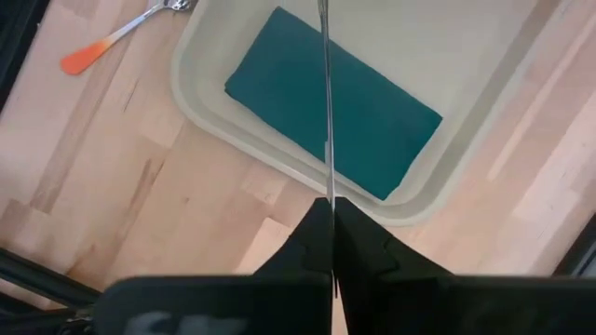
What is the depth value of the surface at (428, 103) (mm)? Format: JSON Answer: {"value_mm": 368}
Give me the depth of the surface at (362, 156). Use mm. Format: JSON Answer: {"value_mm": 366}
the depth at the surface at (554, 166) (mm)? Format: JSON Answer: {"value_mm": 391}
At what distance from the camera does the surface at (243, 122) appear (mm)? Format: JSON Answer: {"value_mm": 360}
How far does the camera sit from the surface at (482, 109) (mm)? Format: JSON Answer: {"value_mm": 362}
